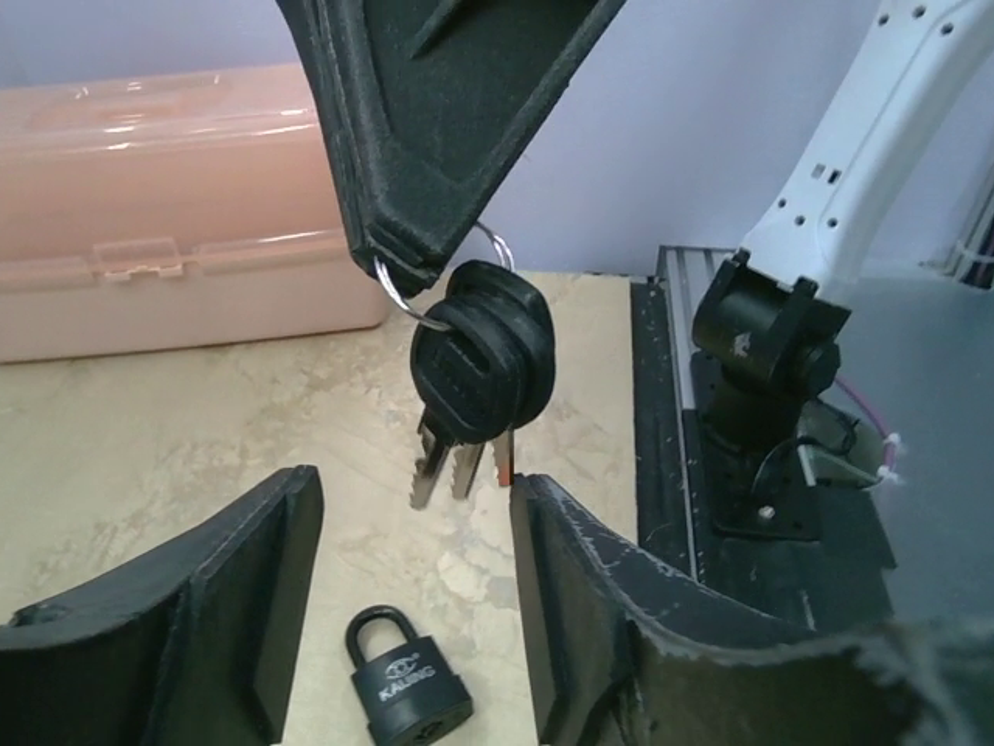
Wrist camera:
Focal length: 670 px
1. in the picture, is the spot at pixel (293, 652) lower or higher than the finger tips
lower
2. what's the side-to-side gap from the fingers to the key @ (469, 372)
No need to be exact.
right: 1 centimetre
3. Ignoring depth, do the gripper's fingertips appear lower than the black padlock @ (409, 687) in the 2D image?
no
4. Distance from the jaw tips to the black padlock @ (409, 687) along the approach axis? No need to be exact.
4 centimetres
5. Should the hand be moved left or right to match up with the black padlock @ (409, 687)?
left
